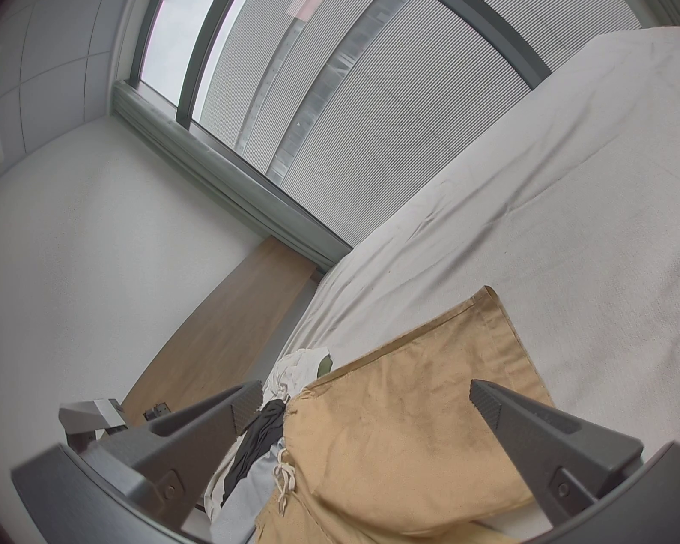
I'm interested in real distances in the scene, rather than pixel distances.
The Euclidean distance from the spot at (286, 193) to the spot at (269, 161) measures 0.24 m.
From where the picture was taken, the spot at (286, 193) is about 1.41 m away.
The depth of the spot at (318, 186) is 1.29 m.
